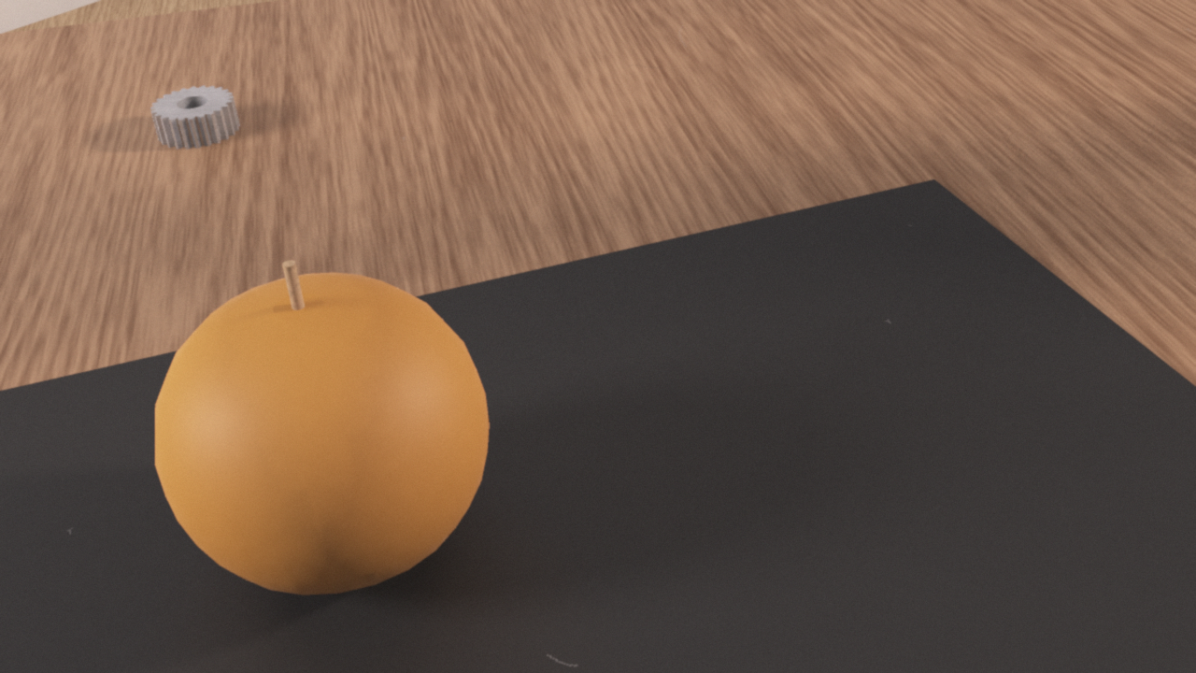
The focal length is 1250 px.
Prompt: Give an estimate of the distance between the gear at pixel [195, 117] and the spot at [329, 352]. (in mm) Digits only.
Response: 249

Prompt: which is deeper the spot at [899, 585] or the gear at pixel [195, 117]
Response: gear at pixel [195, 117]

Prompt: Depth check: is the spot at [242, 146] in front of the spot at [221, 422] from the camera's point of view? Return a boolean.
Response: false

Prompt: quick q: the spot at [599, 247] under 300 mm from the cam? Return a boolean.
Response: false

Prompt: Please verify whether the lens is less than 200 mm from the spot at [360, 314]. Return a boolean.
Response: false

